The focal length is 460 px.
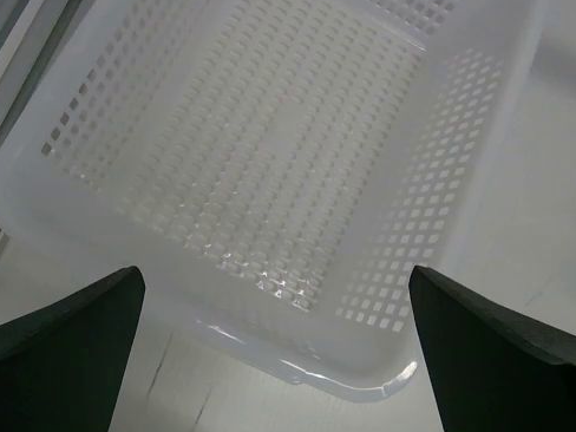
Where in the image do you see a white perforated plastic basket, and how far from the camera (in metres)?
[289, 346], 0.268 metres

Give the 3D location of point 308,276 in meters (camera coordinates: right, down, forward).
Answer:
(0.016, 0.049, 0.370)

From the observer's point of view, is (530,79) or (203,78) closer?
(203,78)

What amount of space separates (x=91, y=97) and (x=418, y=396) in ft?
1.09

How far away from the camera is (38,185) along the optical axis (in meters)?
0.26

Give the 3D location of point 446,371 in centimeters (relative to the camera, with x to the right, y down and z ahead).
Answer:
(4.1, 4.0, 12.0)

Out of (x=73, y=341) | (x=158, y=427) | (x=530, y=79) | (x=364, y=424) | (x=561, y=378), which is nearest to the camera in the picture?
(x=561, y=378)

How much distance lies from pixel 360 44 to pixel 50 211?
29.5cm

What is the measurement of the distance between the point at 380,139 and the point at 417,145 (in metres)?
0.04

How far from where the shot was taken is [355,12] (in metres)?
0.42

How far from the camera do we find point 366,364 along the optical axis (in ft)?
0.92

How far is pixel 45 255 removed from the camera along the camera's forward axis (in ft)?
0.79

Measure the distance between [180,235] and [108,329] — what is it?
23.8 cm

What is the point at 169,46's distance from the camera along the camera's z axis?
1.147ft

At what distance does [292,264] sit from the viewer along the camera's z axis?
369mm

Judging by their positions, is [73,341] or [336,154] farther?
[336,154]

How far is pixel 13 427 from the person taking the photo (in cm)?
7.8

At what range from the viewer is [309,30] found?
0.41 m
